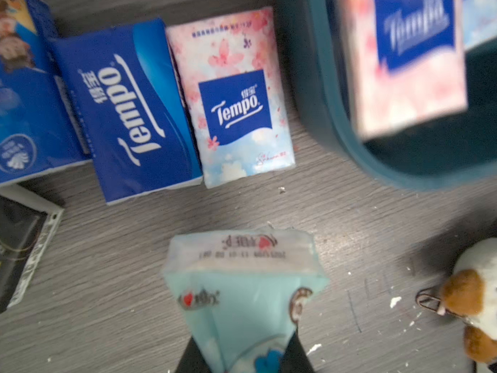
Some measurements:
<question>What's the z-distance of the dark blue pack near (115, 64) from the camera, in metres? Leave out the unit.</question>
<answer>0.107</answer>
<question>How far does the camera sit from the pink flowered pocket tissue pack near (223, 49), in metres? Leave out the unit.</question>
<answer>0.112</answer>
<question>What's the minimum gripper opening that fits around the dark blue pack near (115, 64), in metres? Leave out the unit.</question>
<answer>0.047</answer>
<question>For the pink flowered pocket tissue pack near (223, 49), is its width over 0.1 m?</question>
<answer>No.</answer>
